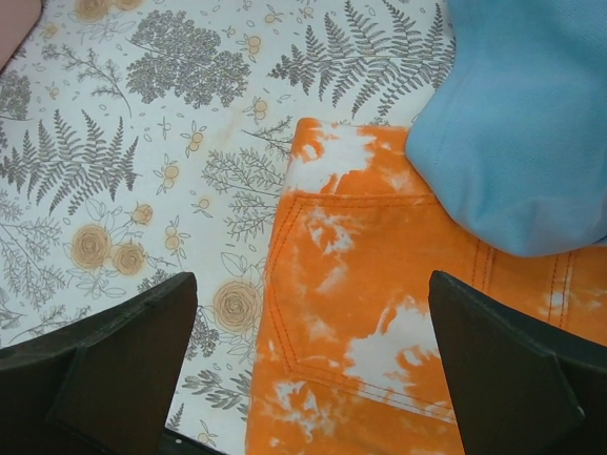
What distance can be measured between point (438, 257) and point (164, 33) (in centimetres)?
31.2

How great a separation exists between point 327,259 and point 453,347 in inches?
6.60

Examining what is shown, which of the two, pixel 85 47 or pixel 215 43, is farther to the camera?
pixel 85 47

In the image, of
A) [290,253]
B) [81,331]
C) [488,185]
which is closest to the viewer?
[81,331]

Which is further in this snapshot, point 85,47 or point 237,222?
point 85,47

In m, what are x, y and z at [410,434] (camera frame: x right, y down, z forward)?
(0.066, 0.128, 0.250)

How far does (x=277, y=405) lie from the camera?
0.879 feet

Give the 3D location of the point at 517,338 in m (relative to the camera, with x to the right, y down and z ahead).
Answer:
(0.045, 0.023, 0.084)

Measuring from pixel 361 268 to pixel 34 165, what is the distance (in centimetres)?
32.5

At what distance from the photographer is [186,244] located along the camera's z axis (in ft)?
1.13

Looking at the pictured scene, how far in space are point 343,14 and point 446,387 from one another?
293mm

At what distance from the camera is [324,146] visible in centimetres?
28.5

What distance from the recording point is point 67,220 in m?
0.38

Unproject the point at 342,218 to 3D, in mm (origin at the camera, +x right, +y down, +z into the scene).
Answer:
(27, -6, 284)

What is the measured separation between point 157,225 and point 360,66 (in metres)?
0.21

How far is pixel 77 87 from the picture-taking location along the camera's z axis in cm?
39.4

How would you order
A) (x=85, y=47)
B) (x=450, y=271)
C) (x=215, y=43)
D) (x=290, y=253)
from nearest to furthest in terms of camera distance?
1. (x=450, y=271)
2. (x=290, y=253)
3. (x=215, y=43)
4. (x=85, y=47)

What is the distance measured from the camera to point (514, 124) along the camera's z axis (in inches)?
9.89

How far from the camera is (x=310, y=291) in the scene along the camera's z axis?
285 mm

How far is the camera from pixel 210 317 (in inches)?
12.96

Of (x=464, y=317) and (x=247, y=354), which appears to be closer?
(x=464, y=317)

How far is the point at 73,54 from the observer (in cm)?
40.1

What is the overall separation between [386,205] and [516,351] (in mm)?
198
